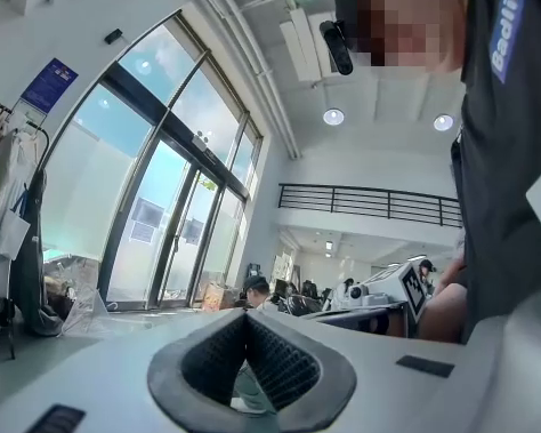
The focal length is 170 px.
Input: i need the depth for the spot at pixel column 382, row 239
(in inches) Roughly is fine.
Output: 161
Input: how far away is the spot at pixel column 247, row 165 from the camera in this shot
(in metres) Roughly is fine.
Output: 4.12
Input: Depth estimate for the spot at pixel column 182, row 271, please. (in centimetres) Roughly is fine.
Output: 248
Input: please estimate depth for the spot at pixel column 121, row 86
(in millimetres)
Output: 1224
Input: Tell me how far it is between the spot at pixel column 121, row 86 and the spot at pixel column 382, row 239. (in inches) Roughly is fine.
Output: 224
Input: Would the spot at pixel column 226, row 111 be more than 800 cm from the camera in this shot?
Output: no
